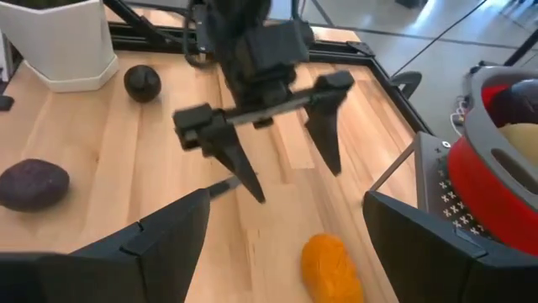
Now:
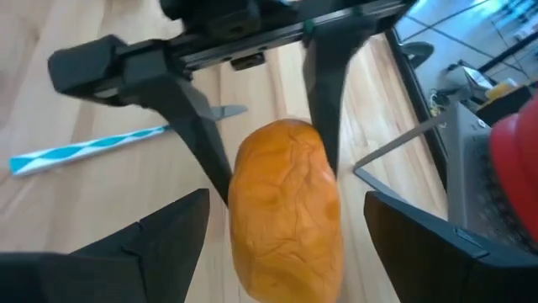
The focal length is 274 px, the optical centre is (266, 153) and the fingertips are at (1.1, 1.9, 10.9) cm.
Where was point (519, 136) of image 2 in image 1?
[462, 155]
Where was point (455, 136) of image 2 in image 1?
[420, 162]
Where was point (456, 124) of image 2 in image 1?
[421, 151]
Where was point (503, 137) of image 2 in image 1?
[455, 157]
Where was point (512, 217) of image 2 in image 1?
[470, 213]
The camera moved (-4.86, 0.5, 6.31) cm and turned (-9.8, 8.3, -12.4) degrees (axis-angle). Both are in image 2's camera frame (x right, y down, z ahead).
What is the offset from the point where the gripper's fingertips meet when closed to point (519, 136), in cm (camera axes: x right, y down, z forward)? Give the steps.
Match in image 1: (462, 155)
Lens distortion: small
Corrected for the turn = (462, 155) rotated by (9.8, -8.3, 12.4) degrees = (408, 145)
Disparity in x = 408 - 519 = -111 px
Pixels from centre = 408 - 266 = 142 px
Depth = (focal length * move right - pixels from centre * move ahead) / disparity = (274 * (-4.86) - 142 * 6.31) / (-111) = (-1331.64 - 896.02) / (-111) = -2227.66 / (-111) = 20.1 cm
Right of the camera ≈ 18.8 cm
Down from the camera ≈ -1.2 cm
Offset = (right, down, depth) - fingertips = (18.8, -1.2, 20.1) - (1.1, 1.9, 10.9) = (17.7, -3.1, 9.2) cm
Would the fingertips close on that exact spot? no
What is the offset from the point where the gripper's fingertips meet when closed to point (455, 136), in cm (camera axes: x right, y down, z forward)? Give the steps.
Match in image 1: (420, 162)
Lens distortion: small
Corrected for the turn = (420, 162) rotated by (9.8, -8.3, 12.4) degrees = (371, 143)
Disparity in x = 371 - 455 = -84 px
Pixels from centre = 371 - 266 = 105 px
Depth = (focal length * move right - pixels from centre * move ahead) / disparity = (274 * (-4.86) - 105 * 6.31) / (-84) = (-1331.64 - 662.55) / (-84) = -1994.19 / (-84) = 23.7 cm
Right of the camera ≈ 16.5 cm
Down from the camera ≈ -1.5 cm
Offset = (right, down, depth) - fingertips = (16.5, -1.5, 23.7) - (1.1, 1.9, 10.9) = (15.4, -3.4, 12.8) cm
Would the fingertips close on that exact spot? no
